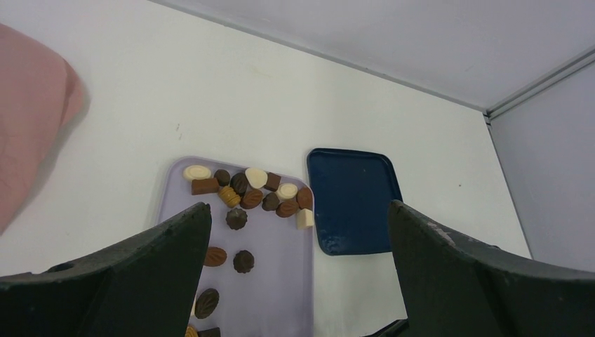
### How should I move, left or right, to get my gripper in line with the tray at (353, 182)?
Right

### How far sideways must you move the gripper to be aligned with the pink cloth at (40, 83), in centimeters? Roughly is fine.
Left 30 cm

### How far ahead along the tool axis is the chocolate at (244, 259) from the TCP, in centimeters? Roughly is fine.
8 cm

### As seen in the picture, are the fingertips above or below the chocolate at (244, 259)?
Above

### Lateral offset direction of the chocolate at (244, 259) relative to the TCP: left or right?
Left

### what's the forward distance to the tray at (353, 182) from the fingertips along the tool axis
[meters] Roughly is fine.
0.25 m

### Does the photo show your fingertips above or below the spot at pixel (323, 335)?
Above

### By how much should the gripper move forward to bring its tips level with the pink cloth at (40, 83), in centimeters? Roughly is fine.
22 cm

